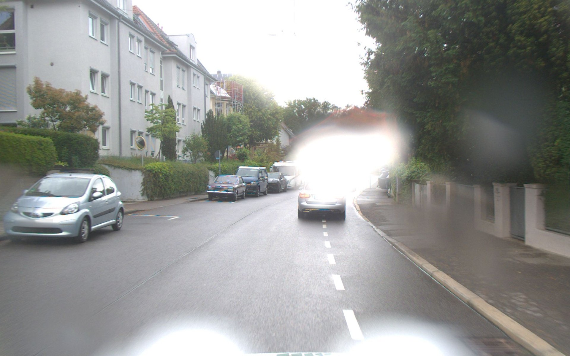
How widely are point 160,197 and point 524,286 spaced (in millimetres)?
21821

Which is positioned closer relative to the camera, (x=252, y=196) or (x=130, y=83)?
(x=130, y=83)

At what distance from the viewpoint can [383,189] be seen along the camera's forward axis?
4078 centimetres

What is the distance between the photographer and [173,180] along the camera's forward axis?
1063 inches

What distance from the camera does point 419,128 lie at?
1109 centimetres

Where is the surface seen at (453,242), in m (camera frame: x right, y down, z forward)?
(3.63, 1.43, 10.62)

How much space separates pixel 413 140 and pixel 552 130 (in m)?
3.87

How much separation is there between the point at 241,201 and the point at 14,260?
19.5 metres

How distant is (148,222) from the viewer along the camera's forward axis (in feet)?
50.9

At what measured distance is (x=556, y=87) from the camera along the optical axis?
28.2 ft

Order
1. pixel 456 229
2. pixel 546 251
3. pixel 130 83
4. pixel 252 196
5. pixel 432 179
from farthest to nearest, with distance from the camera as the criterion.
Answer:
pixel 252 196, pixel 130 83, pixel 432 179, pixel 456 229, pixel 546 251

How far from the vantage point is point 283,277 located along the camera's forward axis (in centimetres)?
742

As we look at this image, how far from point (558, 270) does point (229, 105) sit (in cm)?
5003

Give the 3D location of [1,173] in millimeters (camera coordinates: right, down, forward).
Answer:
(-8179, -37, 13583)

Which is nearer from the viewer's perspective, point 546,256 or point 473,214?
point 546,256

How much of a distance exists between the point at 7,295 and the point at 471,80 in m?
8.33

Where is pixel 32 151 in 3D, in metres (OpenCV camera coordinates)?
(-7.92, -0.68, 14.77)

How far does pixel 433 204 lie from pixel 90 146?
13543 millimetres

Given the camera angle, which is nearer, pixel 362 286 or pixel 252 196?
pixel 362 286

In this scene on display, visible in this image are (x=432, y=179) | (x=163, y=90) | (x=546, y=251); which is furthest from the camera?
(x=163, y=90)

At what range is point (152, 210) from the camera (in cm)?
1959

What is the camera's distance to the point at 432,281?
7432 mm

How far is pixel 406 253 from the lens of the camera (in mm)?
9736
